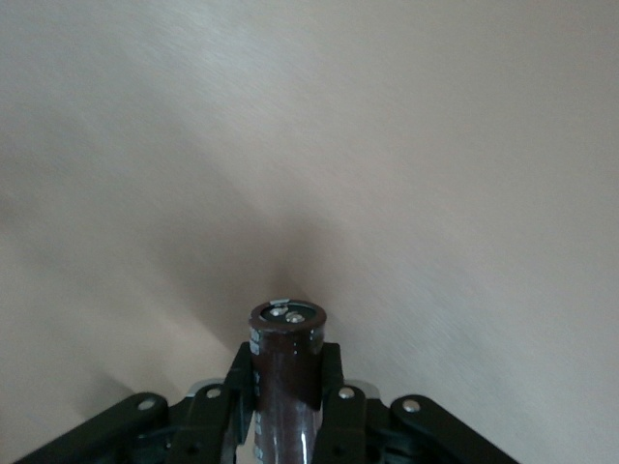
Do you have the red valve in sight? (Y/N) N
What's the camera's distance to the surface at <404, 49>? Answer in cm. 15.4 cm
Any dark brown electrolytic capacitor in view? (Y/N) Y
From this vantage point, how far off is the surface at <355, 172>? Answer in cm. 16.2 cm
